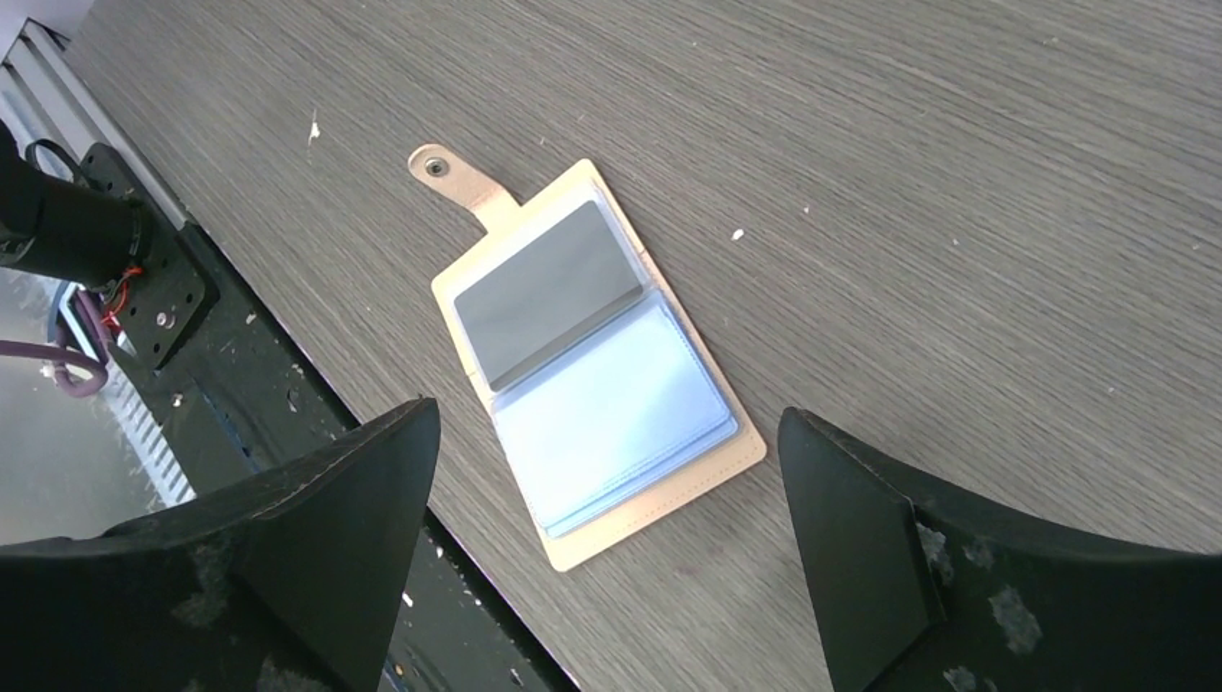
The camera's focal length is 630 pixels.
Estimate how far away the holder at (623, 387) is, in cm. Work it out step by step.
Real size ≈ 18.5 cm
Opposite edges: (463, 161), (665, 515)
Size in pixels = √((665 - 463)² + (515 - 161)²) = 408 px
Distance = focal length × real size / size in pixels = 630 × 18.5 / 408 = 28.6 cm
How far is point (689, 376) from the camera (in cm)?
25.2
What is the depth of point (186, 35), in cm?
45.5
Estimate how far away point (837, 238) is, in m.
0.25
